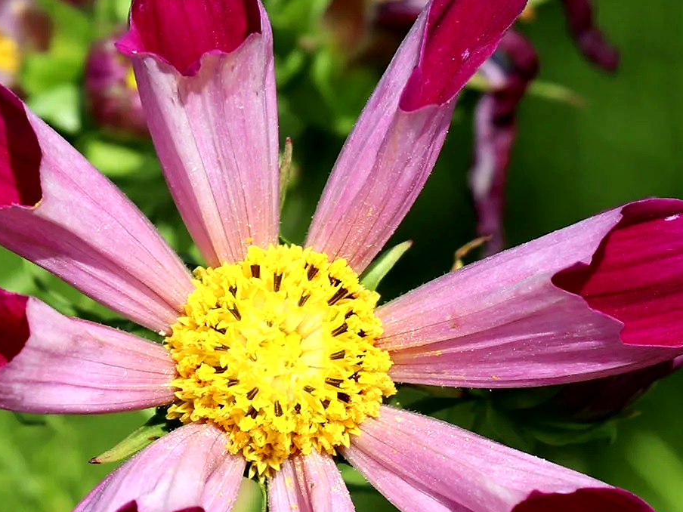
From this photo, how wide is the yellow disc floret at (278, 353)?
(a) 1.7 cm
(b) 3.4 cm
(a) 1.7 cm
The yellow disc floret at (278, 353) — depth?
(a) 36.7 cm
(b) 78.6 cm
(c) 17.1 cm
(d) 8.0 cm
(c) 17.1 cm
